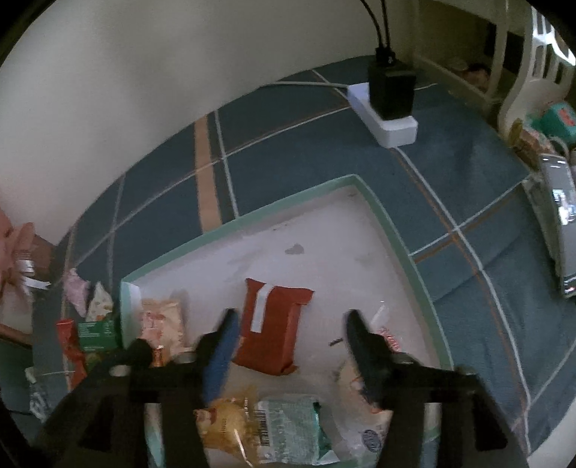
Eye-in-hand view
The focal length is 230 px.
Would the point at [263, 104] be farther from the viewpoint than the point at [297, 310]?
A: No
B: Yes
B: Yes
whether the point at [301, 143] is farther from the viewer than the point at [284, 314]
A: No
B: Yes
B: Yes
I'm wondering how far the point at [353, 109] is from the point at [301, 143].
A: 19.7 centimeters
B: 9.6 centimeters
B: 9.6 centimeters
From where the camera stands, is the point at [420, 212] or the point at [153, 345] closer?
A: the point at [153, 345]
B: the point at [420, 212]
A: the point at [153, 345]
How far is the point at [353, 109] from where the picture was taken?
A: 27.9 centimeters
B: 68.8 centimeters
C: 43.8 centimeters
D: 108.0 centimeters
A: 27.9 centimeters
